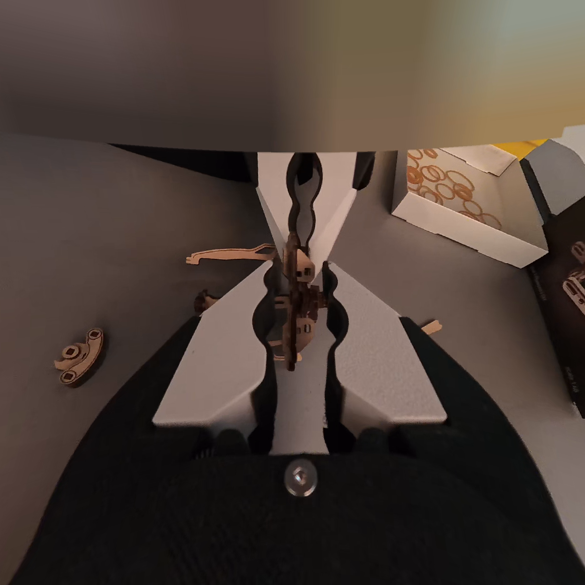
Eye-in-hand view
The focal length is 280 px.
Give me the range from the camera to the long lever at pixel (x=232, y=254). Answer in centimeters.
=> 18.4 centimeters
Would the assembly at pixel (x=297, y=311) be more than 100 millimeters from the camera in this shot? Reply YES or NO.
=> YES
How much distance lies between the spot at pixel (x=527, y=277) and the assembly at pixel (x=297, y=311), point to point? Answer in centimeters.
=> 30.9 centimeters
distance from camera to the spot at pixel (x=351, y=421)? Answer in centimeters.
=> 7.2 centimeters
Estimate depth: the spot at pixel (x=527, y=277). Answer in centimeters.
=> 30.5 centimeters
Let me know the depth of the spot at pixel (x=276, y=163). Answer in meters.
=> 0.166 meters
